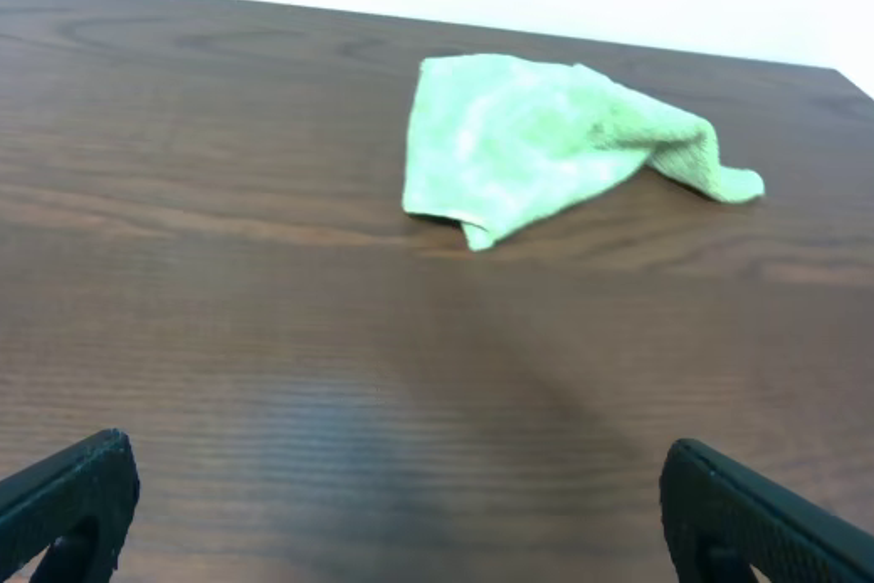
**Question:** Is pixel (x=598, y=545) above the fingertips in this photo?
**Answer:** no

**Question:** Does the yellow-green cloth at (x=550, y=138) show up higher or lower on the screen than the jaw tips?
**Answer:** higher

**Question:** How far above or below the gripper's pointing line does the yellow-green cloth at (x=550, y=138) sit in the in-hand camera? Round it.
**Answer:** up by 1 cm

